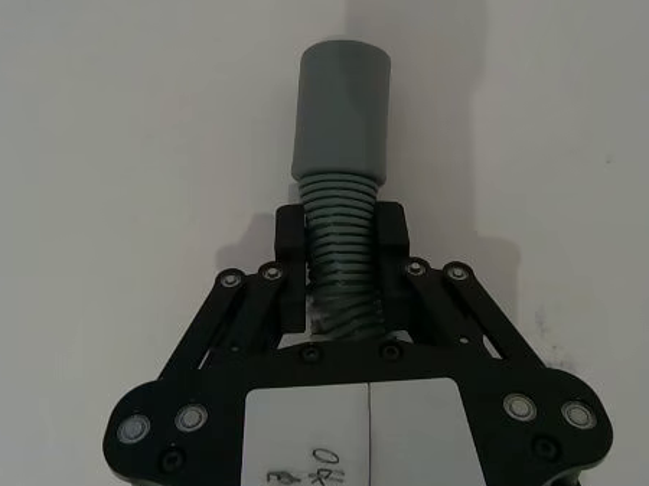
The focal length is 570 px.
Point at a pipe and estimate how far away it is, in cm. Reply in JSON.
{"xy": [341, 111], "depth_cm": 17.5}
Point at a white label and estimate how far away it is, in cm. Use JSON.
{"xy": [367, 443], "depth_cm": 10.4}
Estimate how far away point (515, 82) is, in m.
0.176
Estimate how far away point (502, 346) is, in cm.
13.0
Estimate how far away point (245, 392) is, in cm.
11.5
